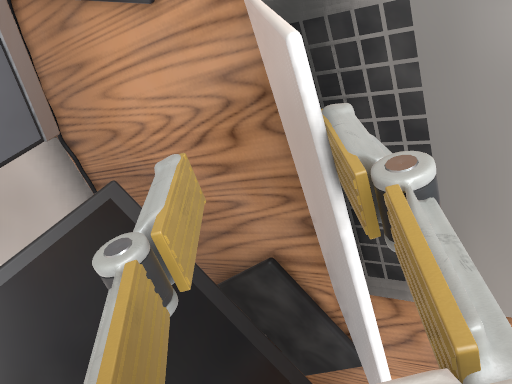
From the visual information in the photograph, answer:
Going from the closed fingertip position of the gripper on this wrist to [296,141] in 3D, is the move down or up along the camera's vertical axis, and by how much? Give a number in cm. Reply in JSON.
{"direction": "up", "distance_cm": 2.3}

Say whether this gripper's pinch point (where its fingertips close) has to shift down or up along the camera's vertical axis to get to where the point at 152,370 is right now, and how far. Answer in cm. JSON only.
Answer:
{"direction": "down", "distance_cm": 4.8}

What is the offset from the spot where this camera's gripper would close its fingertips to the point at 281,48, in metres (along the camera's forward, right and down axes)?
(-0.006, 0.007, -0.047)

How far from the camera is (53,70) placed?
50.9 centimetres

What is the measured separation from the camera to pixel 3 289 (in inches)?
13.59

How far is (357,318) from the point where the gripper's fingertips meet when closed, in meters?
0.112

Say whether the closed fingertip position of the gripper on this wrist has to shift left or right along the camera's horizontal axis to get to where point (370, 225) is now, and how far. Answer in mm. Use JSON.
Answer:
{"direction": "right", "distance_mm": 32}

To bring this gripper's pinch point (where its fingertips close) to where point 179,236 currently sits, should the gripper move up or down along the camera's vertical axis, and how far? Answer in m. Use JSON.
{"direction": "down", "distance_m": 0.020}

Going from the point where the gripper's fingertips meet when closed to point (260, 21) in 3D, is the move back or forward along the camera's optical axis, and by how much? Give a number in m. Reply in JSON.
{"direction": "forward", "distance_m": 0.056}

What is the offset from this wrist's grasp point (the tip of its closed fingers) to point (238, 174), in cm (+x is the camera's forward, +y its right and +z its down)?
(28.2, -1.9, -1.2)

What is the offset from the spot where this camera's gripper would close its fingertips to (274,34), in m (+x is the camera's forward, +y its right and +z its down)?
(0.003, 0.005, -0.055)

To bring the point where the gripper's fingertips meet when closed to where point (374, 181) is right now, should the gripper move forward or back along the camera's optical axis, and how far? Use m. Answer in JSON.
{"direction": "back", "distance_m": 0.049}

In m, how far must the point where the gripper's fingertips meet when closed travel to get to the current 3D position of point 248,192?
0.290

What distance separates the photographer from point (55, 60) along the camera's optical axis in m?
0.497

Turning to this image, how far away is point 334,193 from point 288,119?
104 mm

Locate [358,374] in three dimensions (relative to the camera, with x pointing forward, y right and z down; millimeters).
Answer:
(548, 123, 218)

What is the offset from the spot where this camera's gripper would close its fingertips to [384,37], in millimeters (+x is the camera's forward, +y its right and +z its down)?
(123, 81, -94)

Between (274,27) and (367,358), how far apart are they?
197mm

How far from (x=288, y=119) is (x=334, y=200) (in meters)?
0.104

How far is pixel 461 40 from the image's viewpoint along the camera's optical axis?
0.274 m
